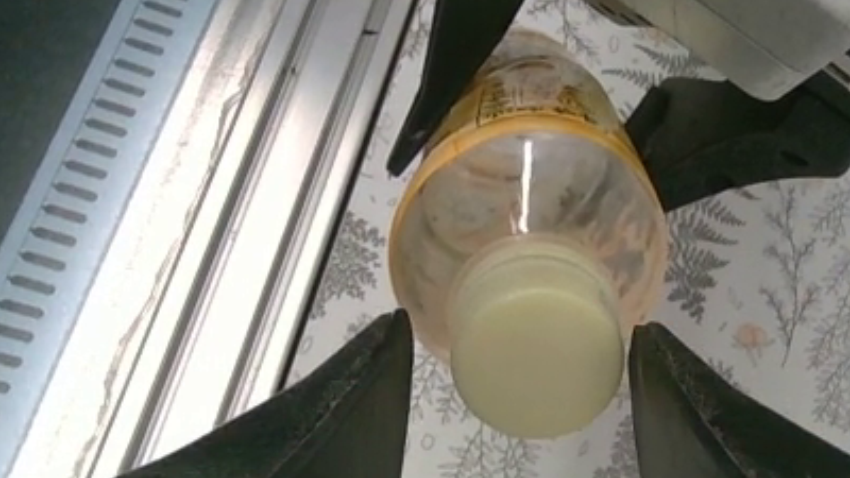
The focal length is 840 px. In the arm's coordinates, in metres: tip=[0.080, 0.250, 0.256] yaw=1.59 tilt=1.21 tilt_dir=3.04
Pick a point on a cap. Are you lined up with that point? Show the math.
Cap: at (530, 343)
Spot straight below the gripper: (519, 339)
Offset right in the image ≈ 0.000 m
Offset up in the image ≈ -0.002 m
Image right, in the arm's axes = (cos(yaw), sin(yaw)) = (cos(1.59), sin(1.59)) = (-0.019, 1.000)
Image up, in the arm's axes = (-sin(yaw), cos(yaw)) = (-1.000, -0.019)
Move = offset right * image right + offset up * image up = 0.000 * (-0.019, 1.000) + (-0.002) * (-1.000, -0.019) = (0.002, 0.000) m
Target = tip + move = (0.080, 0.250) + (0.002, 0.000) = (0.082, 0.250) m
Length of the move = sqrt(0.002^2 + 0.000^2) = 0.002 m
Lined up (within 0.02 m)? 0.002 < 0.02, so yes
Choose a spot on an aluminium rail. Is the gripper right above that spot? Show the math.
Aluminium rail: at (258, 177)
Spot straight below the gripper: (519, 339)
Offset right in the image ≈ -0.060 m
Offset up in the image ≈ 0.120 m
Image right, in the arm's axes = (cos(yaw), sin(yaw)) = (cos(1.59), sin(1.59)) = (-0.019, 1.000)
Image up, in the arm's axes = (-sin(yaw), cos(yaw)) = (-1.000, -0.019)
Move = offset right * image right + offset up * image up = -0.060 * (-0.019, 1.000) + 0.120 * (-1.000, -0.019) = (-0.119, -0.062) m
Target = tip + move = (0.080, 0.250) + (-0.119, -0.062) = (-0.039, 0.188) m
Length of the move = sqrt((-0.119)^2 + (-0.062)^2) = 0.134 m
Lined up (within 0.02 m)? 0.134 >= 0.02, so no
